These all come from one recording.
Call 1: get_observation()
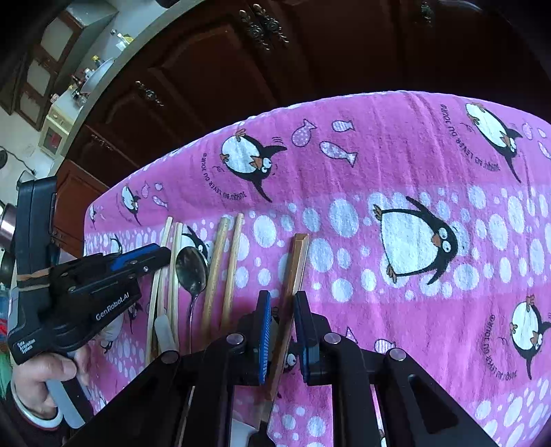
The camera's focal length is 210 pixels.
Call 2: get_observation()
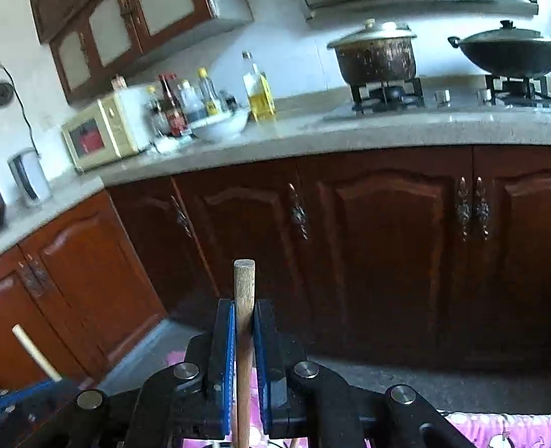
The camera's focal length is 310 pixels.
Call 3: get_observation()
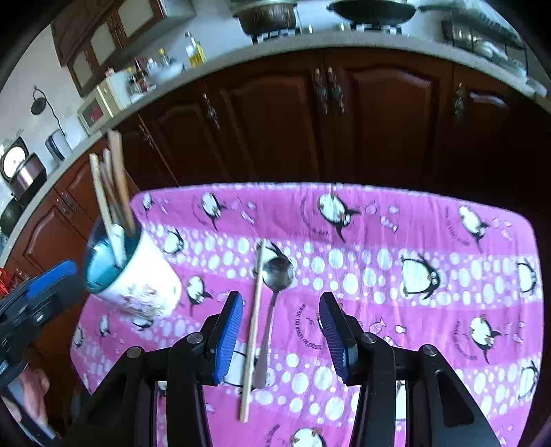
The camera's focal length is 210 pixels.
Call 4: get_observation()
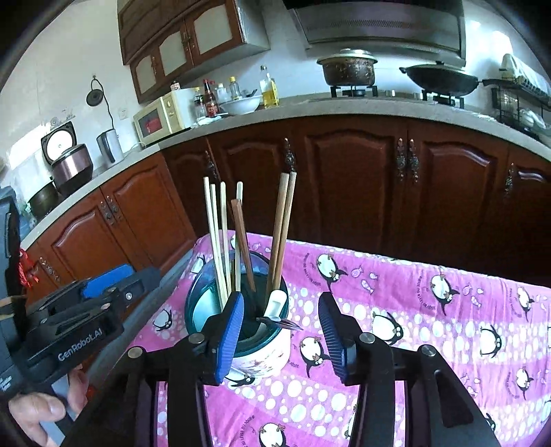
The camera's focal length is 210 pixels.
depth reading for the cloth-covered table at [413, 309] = 26.4 cm.
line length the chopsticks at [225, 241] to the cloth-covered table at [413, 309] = 28.7 cm.
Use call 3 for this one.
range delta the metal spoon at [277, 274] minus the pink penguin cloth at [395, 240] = 3.8 cm.
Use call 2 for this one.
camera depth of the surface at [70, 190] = 99.4 cm.
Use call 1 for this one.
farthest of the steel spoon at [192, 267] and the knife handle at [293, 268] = The steel spoon.
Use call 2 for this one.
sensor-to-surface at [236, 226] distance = 88.7 cm.
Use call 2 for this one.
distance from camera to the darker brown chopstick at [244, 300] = 11.5 cm.
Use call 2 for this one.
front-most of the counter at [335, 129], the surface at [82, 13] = The counter at [335, 129].
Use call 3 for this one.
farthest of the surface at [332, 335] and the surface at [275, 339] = The surface at [275, 339].
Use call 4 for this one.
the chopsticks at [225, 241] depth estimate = 24.6 cm.
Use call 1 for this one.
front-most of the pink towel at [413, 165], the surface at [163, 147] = The pink towel at [413, 165].
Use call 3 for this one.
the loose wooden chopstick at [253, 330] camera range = 22.9 cm.
